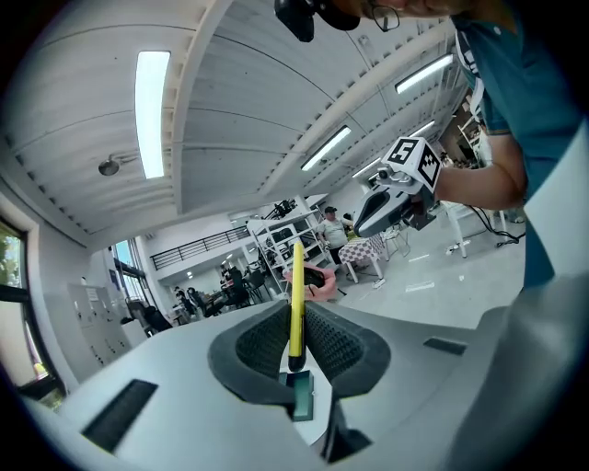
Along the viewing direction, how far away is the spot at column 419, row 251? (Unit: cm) 267.0 centimetres
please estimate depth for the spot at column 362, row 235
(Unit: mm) 235 millimetres
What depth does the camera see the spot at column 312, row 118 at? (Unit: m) 2.300 metres
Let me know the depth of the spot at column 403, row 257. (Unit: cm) 292.2 centimetres
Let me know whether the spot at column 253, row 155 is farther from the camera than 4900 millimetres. no
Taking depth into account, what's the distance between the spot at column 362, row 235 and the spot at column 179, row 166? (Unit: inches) 91.4 inches
